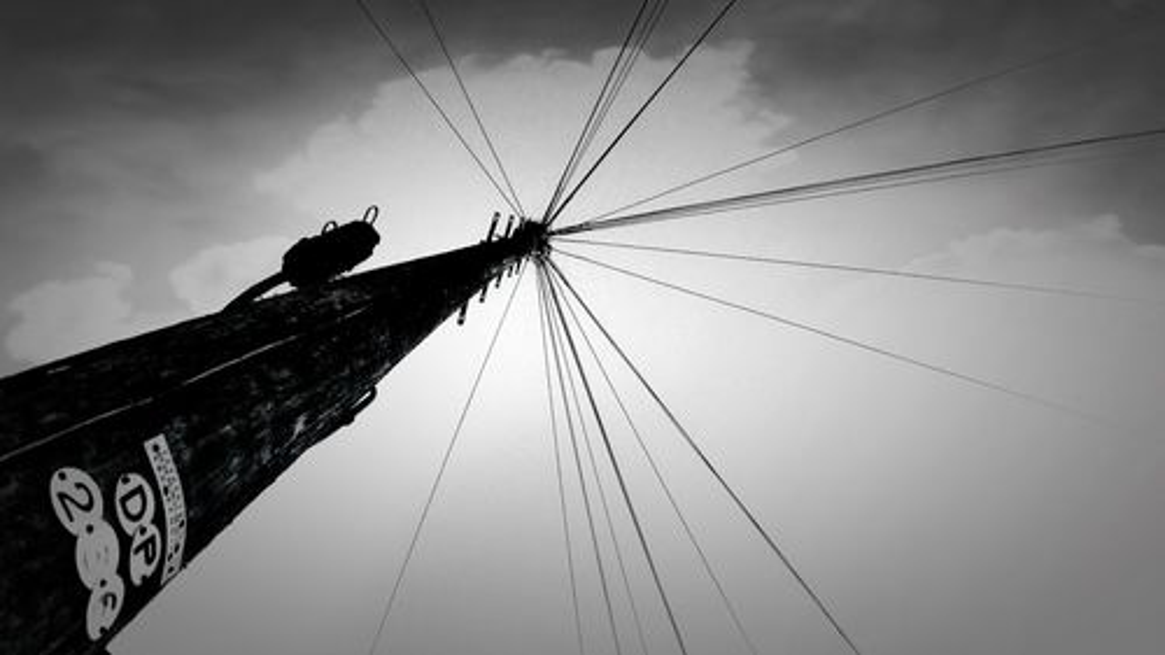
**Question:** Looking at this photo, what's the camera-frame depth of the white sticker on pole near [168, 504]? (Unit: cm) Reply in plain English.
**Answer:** Estimated at 57 cm.

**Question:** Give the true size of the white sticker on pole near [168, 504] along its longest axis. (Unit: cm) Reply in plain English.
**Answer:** around 12 cm

